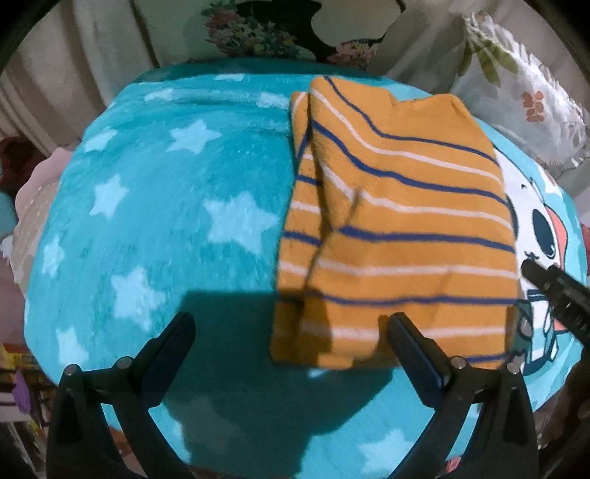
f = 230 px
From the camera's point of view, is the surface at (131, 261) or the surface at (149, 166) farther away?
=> surface at (149, 166)
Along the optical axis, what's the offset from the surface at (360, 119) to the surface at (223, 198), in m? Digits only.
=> 0.033
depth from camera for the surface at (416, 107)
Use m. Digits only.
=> 0.182
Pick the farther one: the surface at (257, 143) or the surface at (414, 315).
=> surface at (257, 143)
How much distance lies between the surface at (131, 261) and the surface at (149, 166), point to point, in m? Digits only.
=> 0.099
